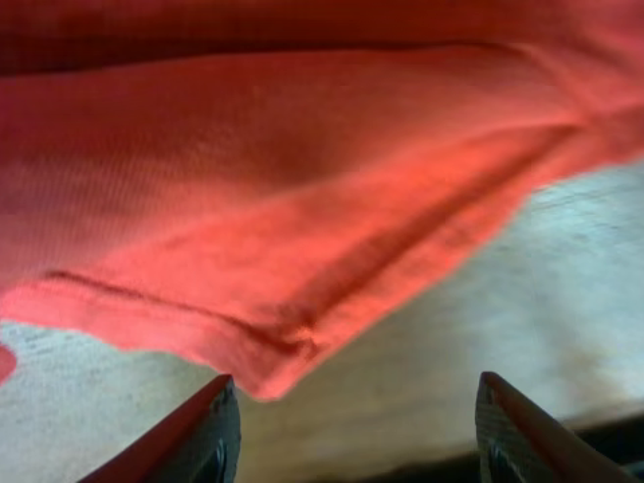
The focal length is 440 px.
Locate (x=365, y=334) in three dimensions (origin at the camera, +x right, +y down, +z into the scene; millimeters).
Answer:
(15, 32, 148)

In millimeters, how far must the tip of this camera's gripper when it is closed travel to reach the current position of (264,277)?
46

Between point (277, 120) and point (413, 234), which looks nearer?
point (277, 120)

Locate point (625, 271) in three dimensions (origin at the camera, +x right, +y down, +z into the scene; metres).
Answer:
(0.105, 0.010, 0.141)

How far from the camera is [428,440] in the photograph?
201mm

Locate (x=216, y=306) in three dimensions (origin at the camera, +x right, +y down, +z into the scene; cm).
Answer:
(-3.0, 1.9, 13.1)

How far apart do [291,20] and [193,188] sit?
40 mm

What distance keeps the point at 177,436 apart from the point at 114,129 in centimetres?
6.1

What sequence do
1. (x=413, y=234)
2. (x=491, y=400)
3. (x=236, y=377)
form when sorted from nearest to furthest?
(x=491, y=400), (x=413, y=234), (x=236, y=377)

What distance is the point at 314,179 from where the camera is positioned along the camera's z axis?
10.1cm

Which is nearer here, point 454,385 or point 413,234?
point 413,234

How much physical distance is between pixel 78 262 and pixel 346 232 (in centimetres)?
6.5

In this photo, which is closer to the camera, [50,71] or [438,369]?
[50,71]

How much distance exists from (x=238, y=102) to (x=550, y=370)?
16.3 cm

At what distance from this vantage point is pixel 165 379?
0.154 m

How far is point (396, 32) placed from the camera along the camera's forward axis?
89 millimetres

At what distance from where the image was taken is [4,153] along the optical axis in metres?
0.090

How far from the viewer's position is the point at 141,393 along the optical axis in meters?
0.157

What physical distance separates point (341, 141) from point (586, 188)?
0.075m

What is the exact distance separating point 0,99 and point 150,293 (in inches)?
2.26

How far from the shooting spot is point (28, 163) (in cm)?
9.1

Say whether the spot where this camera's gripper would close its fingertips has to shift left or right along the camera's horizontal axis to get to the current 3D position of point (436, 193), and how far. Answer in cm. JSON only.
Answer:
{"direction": "right", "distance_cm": 2.3}

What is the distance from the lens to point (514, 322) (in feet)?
0.500

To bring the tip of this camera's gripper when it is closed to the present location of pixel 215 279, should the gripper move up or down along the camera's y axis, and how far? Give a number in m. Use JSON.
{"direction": "up", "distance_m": 0.023}

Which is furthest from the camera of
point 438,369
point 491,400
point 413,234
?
point 438,369

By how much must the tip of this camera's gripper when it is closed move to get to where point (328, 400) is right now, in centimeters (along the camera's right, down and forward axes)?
(-0.5, 2.8, 7.7)

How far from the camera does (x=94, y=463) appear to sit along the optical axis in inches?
7.21
